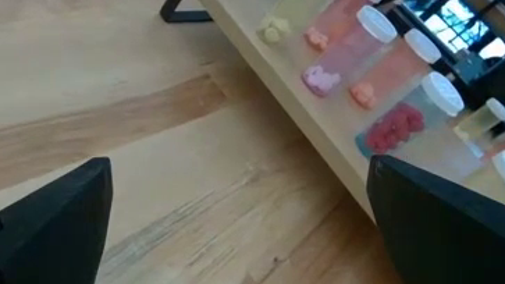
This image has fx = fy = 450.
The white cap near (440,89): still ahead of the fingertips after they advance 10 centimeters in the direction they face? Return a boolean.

True

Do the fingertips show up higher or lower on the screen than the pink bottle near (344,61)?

Lower.

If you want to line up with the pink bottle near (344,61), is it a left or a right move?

Right.

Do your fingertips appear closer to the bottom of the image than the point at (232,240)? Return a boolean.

False.

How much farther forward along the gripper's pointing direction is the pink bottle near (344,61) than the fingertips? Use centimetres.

18 centimeters.

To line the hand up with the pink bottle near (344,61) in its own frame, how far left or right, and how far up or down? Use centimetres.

8 centimeters to the right, then 2 centimeters down.

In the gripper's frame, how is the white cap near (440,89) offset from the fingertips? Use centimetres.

13 centimeters to the right, then 3 centimeters down, then 14 centimeters forward.

